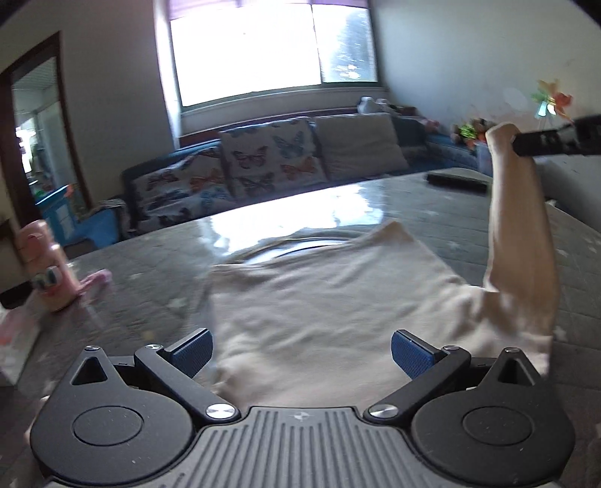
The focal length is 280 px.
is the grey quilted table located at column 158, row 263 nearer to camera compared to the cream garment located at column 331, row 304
no
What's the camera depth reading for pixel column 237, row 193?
165.8 cm
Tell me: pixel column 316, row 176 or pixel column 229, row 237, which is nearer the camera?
pixel column 229, row 237
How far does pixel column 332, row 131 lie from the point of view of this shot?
172.8 cm
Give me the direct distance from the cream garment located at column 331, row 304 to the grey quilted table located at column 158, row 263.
30.2 cm
